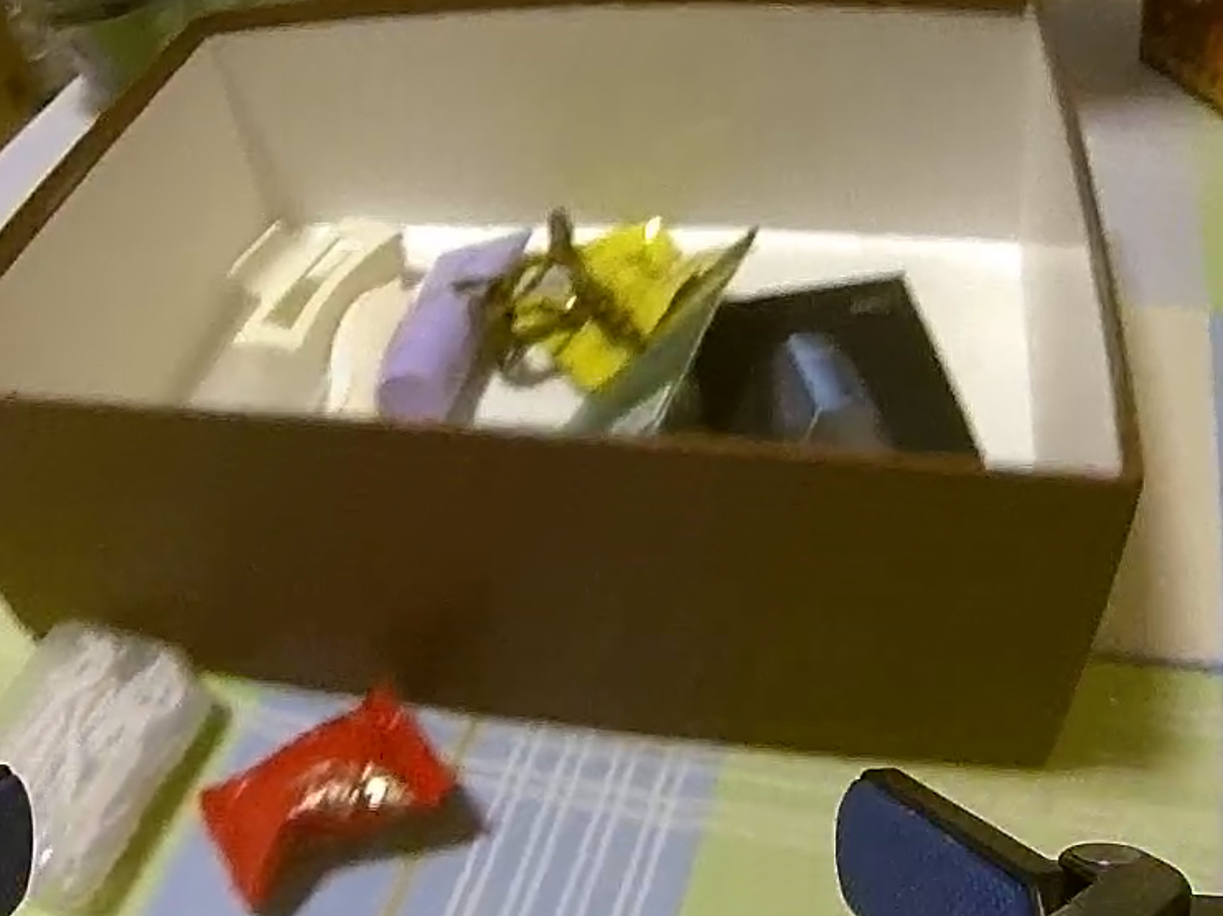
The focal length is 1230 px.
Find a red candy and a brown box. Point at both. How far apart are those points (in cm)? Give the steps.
Red candy: at (333, 803), depth ≈ 31.7 cm
Brown box: at (523, 597), depth ≈ 31.0 cm
Difference in the image plane ≈ 7.5 cm
Depth difference = 31.7 - 31.0 = 0.7 cm
Distance = √(difference in the image plane² + depth difference²) = √(7.5² + 0.7²) = 7.5 cm
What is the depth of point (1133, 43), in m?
0.548
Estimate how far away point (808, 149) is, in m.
0.453
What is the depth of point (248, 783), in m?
0.330
